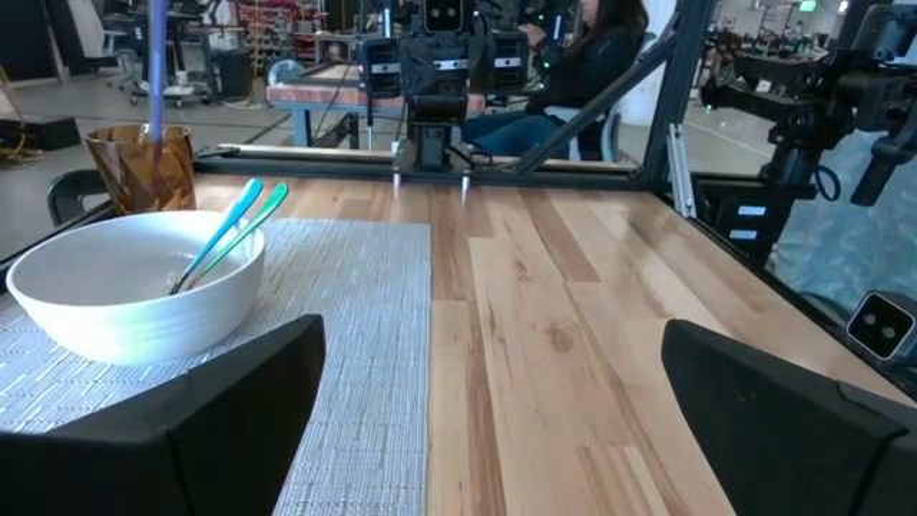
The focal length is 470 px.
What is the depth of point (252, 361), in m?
0.078
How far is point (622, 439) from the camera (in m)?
0.297
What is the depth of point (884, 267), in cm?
218.1
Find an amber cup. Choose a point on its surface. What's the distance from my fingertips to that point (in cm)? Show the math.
Where the fingertips would meet: at (505, 344), depth ≈ 11.0 cm
Amber cup: at (148, 187), depth ≈ 47.4 cm
Forward = object depth - fingertip depth = 47.4 - 11.0 = 36.4 cm
Right of the fingertips ≈ -33.4 cm
Down from the fingertips ≈ -9.7 cm
Distance = √(forward² + right² + down²) = √(36.4² + (-33.4)² + (-9.7)²) = 50.3 cm
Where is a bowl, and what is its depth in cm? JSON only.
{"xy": [90, 281], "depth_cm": 36.6}
